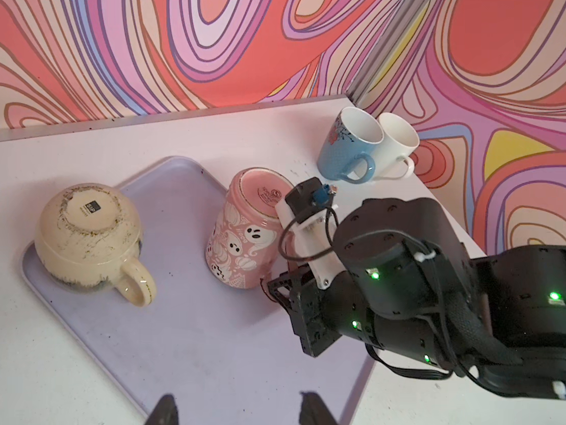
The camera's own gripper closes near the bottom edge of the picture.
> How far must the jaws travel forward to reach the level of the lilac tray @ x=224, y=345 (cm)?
23 centimetres.
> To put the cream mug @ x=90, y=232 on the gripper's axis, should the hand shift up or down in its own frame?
Down.
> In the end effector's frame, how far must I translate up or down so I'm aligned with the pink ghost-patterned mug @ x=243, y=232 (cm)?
9 centimetres down.
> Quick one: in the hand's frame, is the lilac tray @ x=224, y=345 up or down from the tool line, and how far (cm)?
20 centimetres down.
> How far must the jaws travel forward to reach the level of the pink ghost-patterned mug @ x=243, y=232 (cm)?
26 centimetres.
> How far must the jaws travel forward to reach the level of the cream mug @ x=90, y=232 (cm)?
22 centimetres.
